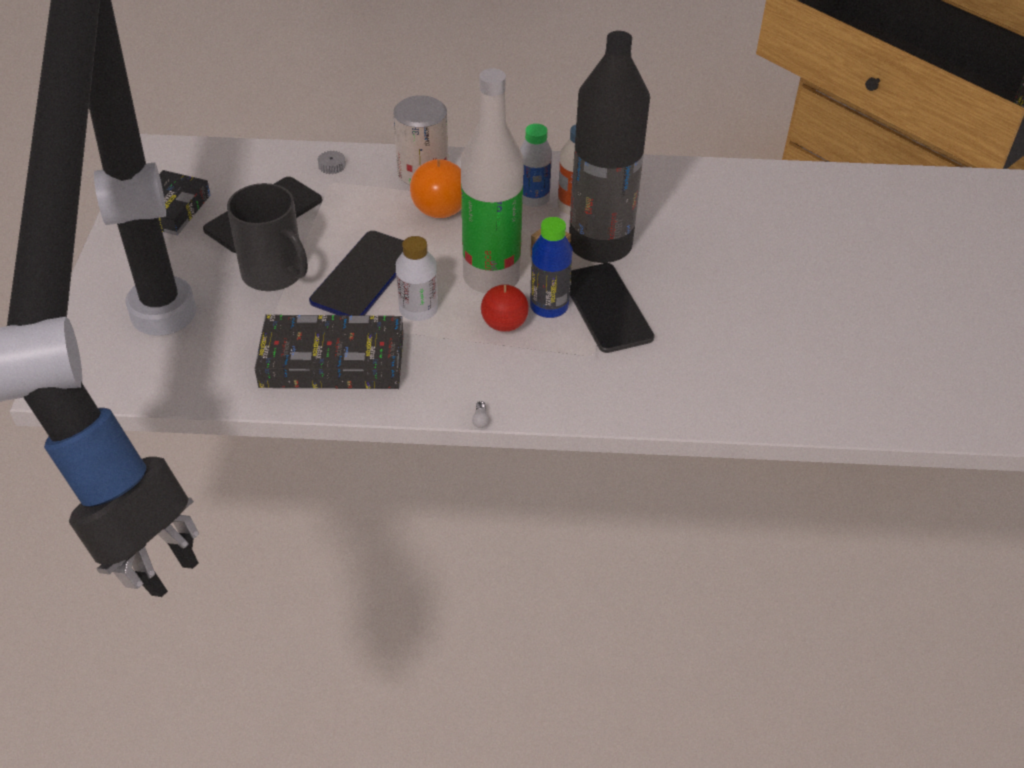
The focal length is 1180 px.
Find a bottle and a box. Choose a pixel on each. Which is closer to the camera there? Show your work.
Bottle: pixel (536, 166), depth: about 160.3 cm
Box: pixel (330, 352), depth: about 140.5 cm
Compare the depths: 140.5 < 160.3
Closer: box
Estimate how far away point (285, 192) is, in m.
1.50
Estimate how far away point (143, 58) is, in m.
3.47
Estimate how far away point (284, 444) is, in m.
2.48
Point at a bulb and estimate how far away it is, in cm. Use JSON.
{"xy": [480, 415], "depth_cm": 136.2}
